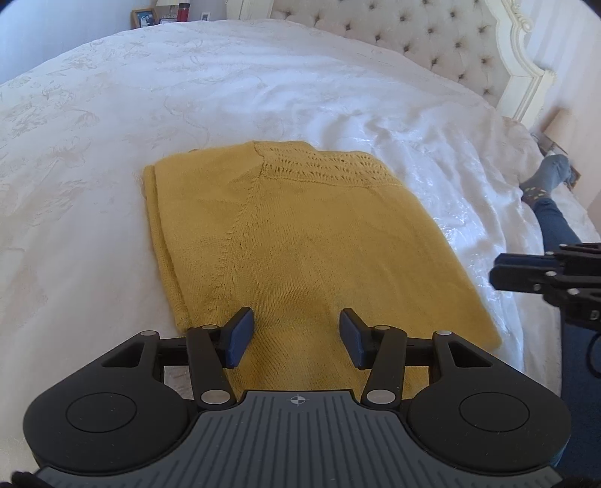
Q1. How far apart are the point at (264, 294) and the point at (242, 205) in real space, point to point? Measure in mm.
A1. 72 mm

Q2. From where this photo was taken, how far away is the point at (179, 91)? Measure in mm.
A2. 345 mm

Q3. the depth at the point at (264, 294)? Measure in mm.
A3. 160 mm

Q4. distance camera the point at (76, 273)
Measure in mm.
A4. 146 mm

